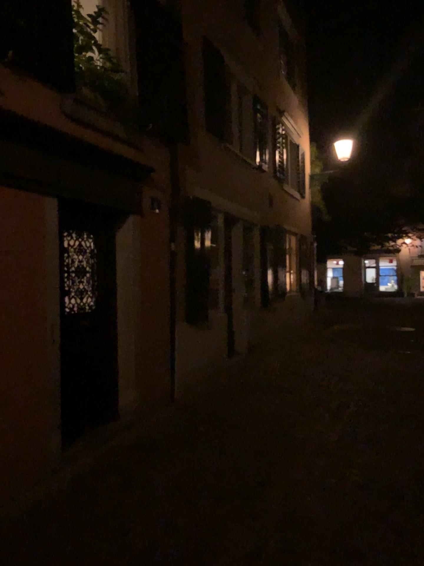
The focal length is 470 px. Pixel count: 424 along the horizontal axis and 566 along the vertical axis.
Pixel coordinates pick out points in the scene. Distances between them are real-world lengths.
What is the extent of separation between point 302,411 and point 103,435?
6.67 ft

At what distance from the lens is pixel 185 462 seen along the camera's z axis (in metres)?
3.73

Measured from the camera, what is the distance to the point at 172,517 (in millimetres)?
2951

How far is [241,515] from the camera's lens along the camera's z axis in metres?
2.96

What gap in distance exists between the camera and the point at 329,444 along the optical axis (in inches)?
158

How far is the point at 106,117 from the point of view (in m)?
4.11

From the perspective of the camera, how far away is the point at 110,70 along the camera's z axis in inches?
162

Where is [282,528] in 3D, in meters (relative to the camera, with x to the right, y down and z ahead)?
(0.42, 1.48, 2.80)

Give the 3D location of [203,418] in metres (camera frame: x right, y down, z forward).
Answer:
(-0.08, 1.41, 4.73)

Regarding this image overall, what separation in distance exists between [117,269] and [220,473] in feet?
6.76

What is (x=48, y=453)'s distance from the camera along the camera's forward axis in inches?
136

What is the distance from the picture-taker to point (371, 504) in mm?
3012

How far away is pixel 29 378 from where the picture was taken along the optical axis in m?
3.30

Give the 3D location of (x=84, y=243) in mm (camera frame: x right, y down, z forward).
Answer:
(-1122, -296, 4188)

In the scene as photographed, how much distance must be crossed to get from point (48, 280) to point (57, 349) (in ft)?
1.72

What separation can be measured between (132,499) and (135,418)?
1516mm
